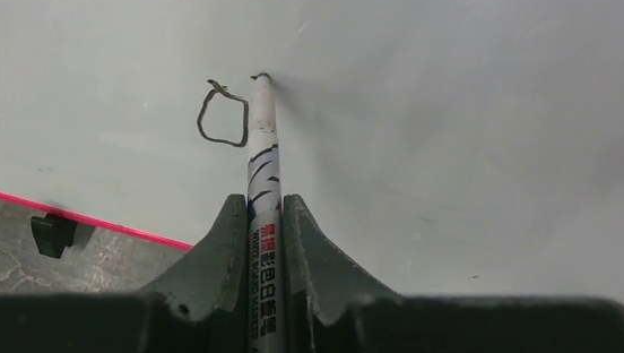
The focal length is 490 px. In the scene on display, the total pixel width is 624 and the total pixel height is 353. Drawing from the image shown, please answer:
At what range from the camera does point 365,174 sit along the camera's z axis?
0.202 meters

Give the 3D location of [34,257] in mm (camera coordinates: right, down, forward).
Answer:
(-174, 51, 294)

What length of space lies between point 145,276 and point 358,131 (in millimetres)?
181

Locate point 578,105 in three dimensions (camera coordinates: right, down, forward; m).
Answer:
(0.084, -0.023, 0.160)

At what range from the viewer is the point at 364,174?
0.663ft

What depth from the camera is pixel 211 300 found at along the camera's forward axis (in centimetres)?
7.1

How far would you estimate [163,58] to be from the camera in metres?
0.176

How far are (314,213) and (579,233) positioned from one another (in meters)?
0.108

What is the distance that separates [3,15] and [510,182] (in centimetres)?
20.4

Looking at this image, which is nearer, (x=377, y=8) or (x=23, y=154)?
(x=377, y=8)

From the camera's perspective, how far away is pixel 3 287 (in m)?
0.295

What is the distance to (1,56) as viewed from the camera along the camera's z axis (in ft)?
0.627

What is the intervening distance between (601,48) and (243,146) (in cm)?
12.9

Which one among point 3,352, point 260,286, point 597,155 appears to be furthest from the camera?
point 597,155

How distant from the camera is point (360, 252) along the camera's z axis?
243 millimetres

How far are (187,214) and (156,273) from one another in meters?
0.068

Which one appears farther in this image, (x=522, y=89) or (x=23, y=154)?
(x=23, y=154)

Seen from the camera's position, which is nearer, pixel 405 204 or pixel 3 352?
pixel 3 352

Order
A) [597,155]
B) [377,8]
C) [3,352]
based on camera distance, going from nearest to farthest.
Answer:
[3,352]
[377,8]
[597,155]

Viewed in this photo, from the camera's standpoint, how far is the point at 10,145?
23.6 cm

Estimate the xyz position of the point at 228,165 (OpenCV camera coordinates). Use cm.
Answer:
(-3.7, -0.5, 21.5)

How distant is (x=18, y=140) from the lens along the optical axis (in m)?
0.232

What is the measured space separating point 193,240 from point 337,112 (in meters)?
0.129
